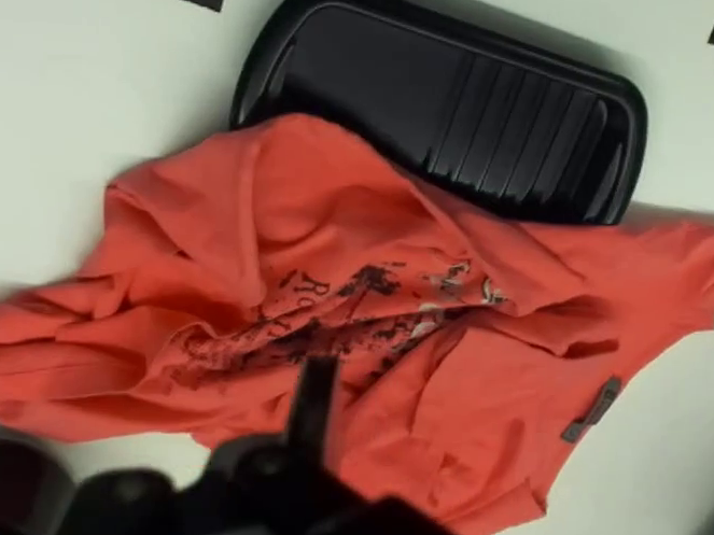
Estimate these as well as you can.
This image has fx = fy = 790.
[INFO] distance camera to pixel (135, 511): 10.4cm
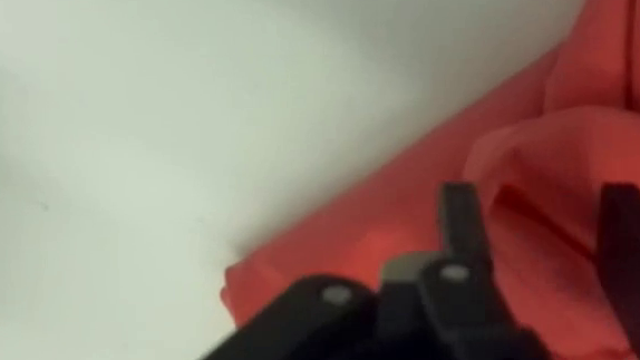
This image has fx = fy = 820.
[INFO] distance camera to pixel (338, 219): 23.0cm
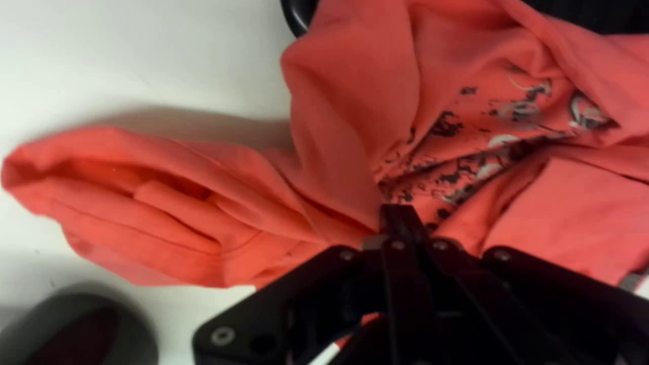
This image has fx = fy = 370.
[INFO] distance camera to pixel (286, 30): 22.7cm
